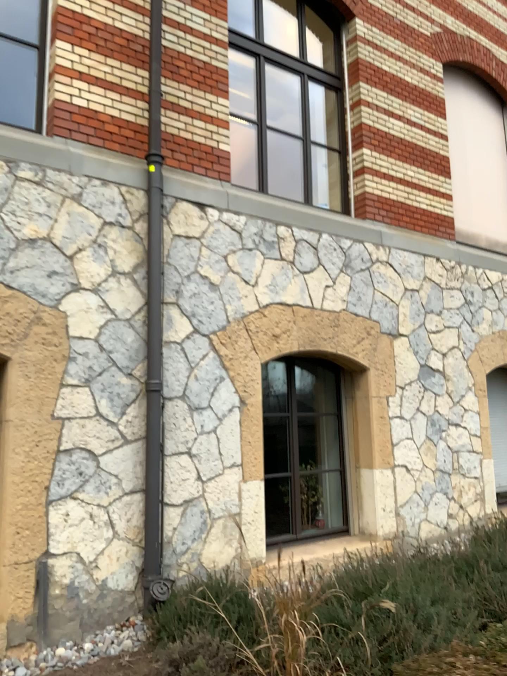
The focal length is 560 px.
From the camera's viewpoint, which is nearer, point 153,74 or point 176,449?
point 176,449

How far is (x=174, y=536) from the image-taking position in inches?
162

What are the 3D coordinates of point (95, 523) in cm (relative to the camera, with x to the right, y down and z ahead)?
(-106, 130, 381)

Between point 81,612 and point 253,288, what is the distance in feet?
9.03

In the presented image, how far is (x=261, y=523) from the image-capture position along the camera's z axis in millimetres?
4617

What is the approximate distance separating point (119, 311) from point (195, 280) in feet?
2.37

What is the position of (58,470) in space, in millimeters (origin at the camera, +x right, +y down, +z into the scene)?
(-1277, 916, 3707)

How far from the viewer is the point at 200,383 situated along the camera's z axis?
14.6 ft

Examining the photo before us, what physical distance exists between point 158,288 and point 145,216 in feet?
1.85

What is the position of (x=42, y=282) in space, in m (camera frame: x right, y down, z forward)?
(-1.43, -0.33, 3.83)

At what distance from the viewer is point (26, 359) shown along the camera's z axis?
369 centimetres

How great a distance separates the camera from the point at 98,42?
4.45 metres

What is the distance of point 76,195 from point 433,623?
3491 millimetres

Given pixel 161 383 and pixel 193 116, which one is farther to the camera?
pixel 193 116

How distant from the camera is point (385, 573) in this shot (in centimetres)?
337

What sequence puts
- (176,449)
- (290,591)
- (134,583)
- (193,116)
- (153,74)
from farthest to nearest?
(193,116) > (153,74) > (176,449) > (134,583) > (290,591)

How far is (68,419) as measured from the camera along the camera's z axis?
3799 millimetres

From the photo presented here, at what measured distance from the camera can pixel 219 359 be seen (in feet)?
15.0

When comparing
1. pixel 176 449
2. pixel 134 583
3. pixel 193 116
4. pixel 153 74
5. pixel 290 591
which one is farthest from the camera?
pixel 193 116

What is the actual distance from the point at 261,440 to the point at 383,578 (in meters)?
1.77

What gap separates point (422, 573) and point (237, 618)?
1.15 metres

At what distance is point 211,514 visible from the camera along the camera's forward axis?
4.30 m
